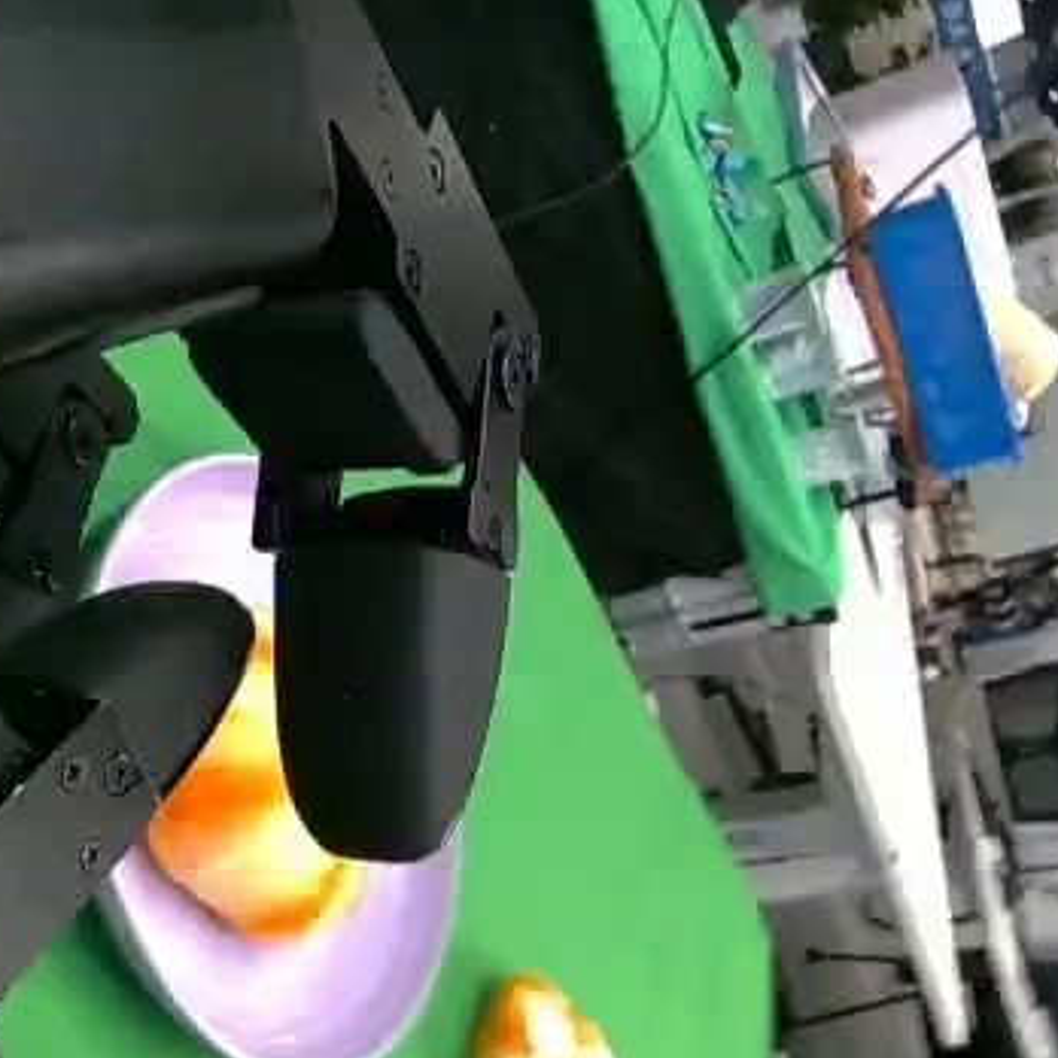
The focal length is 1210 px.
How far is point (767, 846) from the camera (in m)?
1.344
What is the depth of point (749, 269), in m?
1.001
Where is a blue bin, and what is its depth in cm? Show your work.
Position in the image: (962, 402)
Edges: (907, 204), (978, 465)
Apparent span = sqrt((978 - 907)^2 + (465 - 204)^2) = 270 px
Physical span: about 23.2 cm
Depth = focal length * physical span / apparent span = 1210 * 23.2 / 270 = 104.0 cm
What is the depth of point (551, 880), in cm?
57.9
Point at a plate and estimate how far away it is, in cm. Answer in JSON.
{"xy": [305, 1010], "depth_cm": 37.5}
